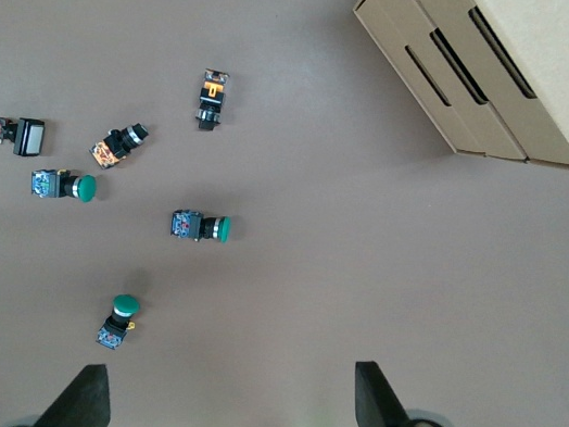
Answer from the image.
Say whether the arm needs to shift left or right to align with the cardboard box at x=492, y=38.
Right
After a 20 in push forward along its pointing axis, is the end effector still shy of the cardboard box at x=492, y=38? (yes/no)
No
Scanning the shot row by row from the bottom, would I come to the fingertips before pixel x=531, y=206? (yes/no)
Yes
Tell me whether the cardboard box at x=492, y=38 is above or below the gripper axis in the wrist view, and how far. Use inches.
7 in up
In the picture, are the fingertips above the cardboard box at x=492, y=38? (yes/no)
No
